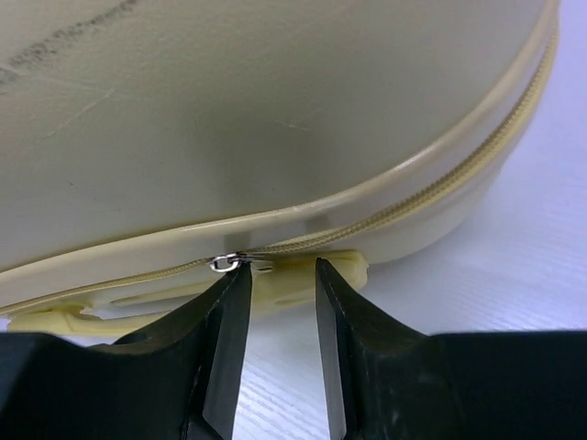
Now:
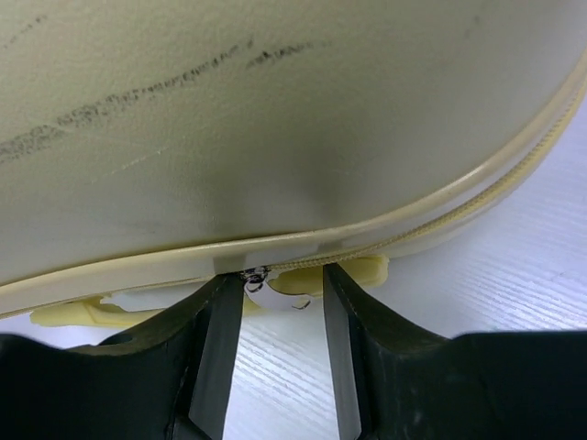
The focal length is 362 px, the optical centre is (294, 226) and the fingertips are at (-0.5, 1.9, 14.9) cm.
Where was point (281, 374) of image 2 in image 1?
[265, 388]
